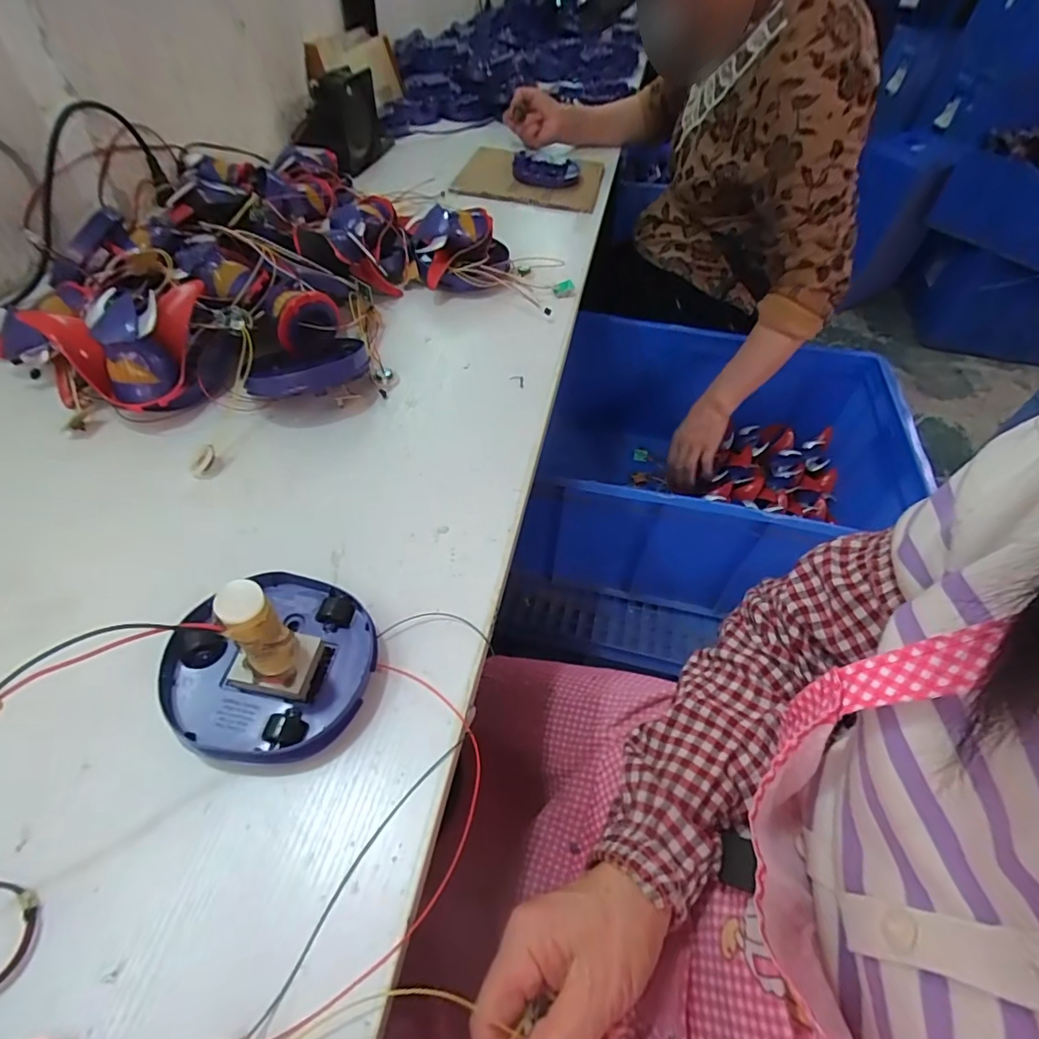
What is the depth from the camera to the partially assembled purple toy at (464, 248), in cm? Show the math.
Edges: (408, 251), (508, 251)
Physical size parallel to the image plane ≈ 11.5 cm
Apparent size = 508 - 408 = 100 px
Focal length ≈ 530 px
Distance from the camera = focal length * physical size / apparent size = 530 * 11.5 / 100 = 61.0 cm
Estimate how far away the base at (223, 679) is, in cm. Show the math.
Edges: (159, 667), (377, 667)
Physical size parallel to the image plane ≈ 12.6 cm
Apparent size = 377 - 159 = 218 px
Distance from the camera = focal length * physical size / apparent size = 530 * 12.6 / 218 = 30.6 cm
